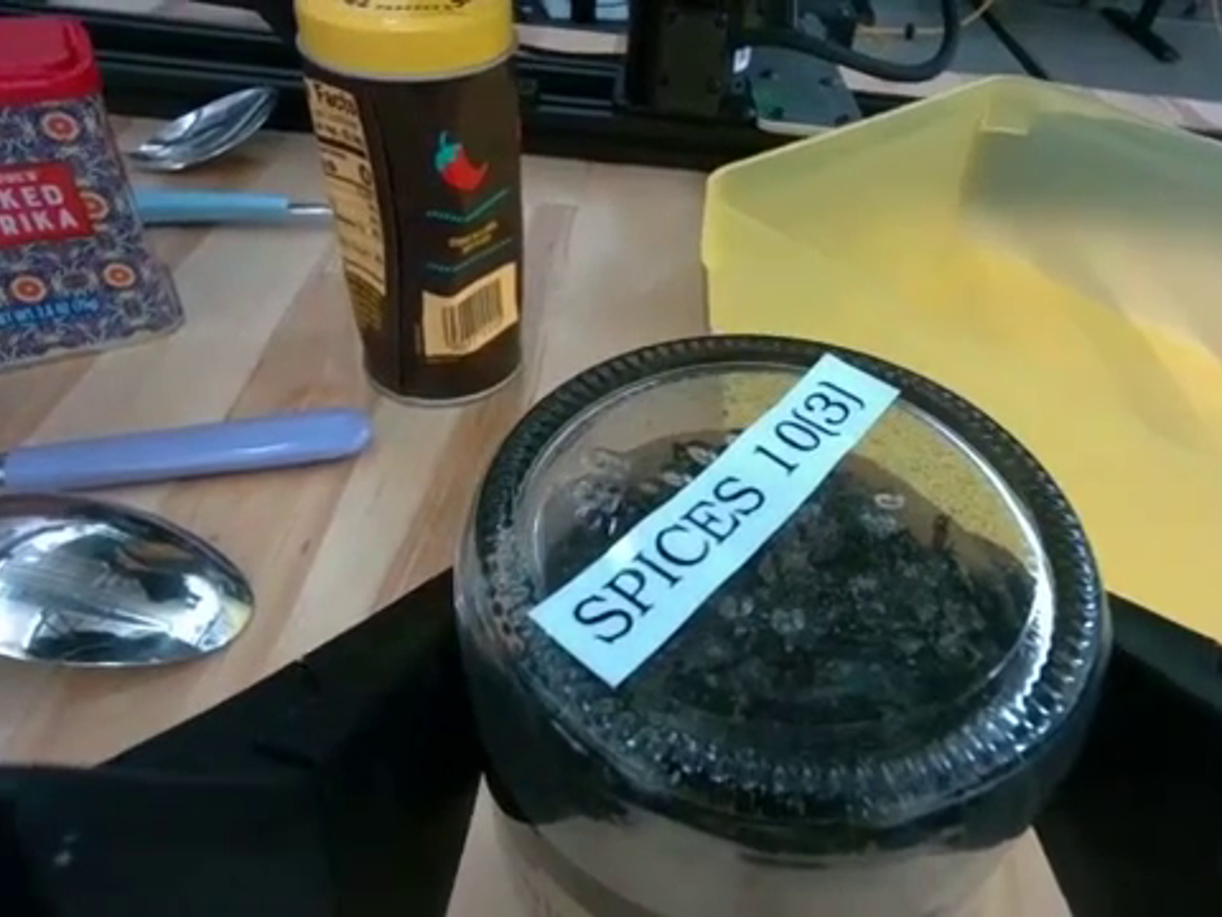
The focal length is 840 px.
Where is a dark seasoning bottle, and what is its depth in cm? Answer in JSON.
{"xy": [408, 189], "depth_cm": 20.3}
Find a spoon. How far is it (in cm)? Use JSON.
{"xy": [70, 584], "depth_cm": 17.3}
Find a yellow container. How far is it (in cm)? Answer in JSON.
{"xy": [1187, 357], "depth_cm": 30.6}
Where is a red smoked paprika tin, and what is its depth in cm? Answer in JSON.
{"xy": [19, 217], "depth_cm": 21.9}
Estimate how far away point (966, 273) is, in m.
0.33
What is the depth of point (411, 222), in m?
0.21
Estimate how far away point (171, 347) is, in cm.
25.3
